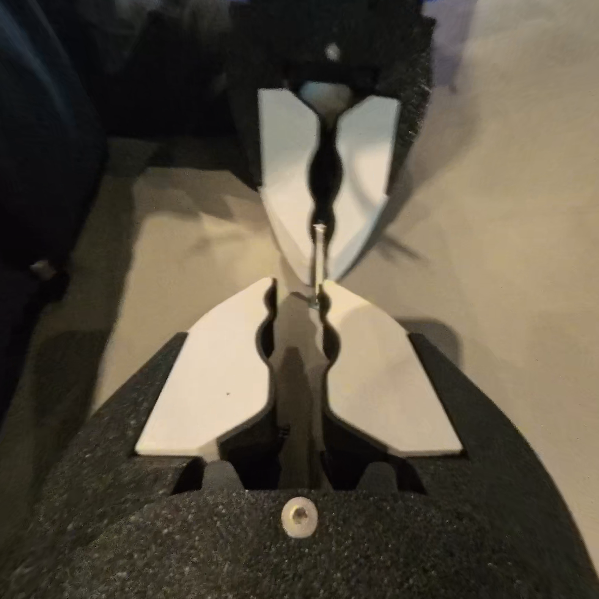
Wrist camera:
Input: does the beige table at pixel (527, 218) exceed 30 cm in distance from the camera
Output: No.
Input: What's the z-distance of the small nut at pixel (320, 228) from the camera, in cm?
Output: It's about 16 cm away.
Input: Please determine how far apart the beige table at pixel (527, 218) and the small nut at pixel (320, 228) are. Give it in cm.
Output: About 13 cm apart.
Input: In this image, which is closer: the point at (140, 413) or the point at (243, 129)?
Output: The point at (140, 413).
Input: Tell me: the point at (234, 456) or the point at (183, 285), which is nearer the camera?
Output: The point at (234, 456), it seems.
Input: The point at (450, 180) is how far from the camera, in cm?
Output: I'd say 20 cm.
